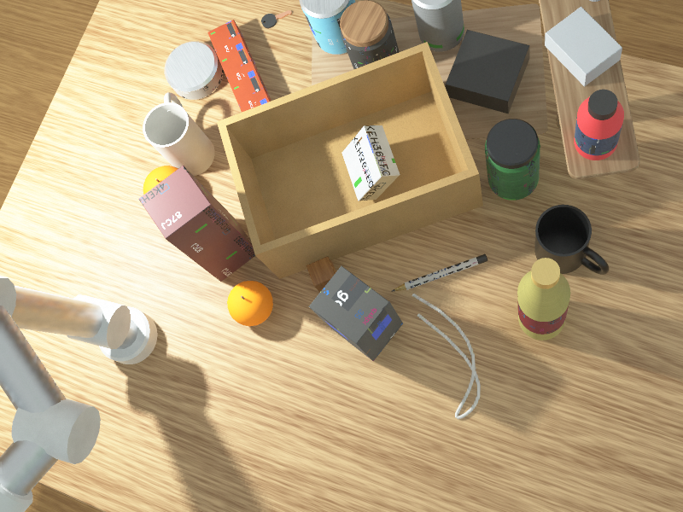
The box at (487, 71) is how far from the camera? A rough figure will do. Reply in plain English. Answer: That's 1223 mm.
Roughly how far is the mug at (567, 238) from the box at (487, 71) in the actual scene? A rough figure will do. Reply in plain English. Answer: Around 257 mm.
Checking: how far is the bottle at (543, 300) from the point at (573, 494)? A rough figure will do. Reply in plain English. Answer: Roughly 269 mm.
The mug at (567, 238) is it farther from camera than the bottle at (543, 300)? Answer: yes
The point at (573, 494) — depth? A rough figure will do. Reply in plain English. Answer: I'd say 1087 mm.
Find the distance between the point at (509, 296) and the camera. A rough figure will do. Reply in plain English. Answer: 1171 mm.
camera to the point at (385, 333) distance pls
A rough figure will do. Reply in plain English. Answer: I'd say 1142 mm.
